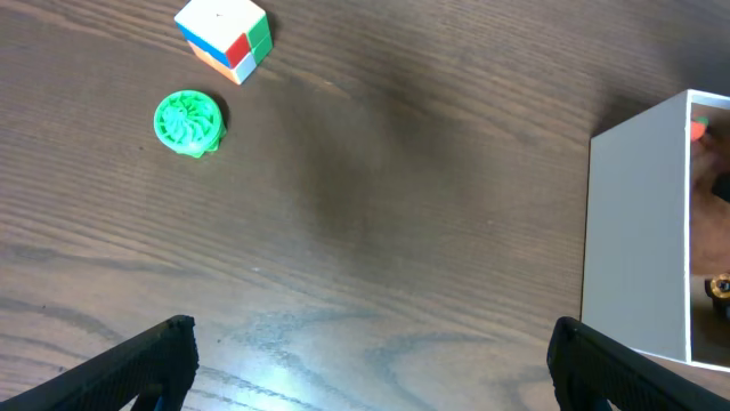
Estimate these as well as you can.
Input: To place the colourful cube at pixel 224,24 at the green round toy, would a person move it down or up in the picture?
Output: Down
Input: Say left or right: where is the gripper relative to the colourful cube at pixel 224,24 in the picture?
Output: Right
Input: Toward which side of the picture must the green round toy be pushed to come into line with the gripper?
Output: Right
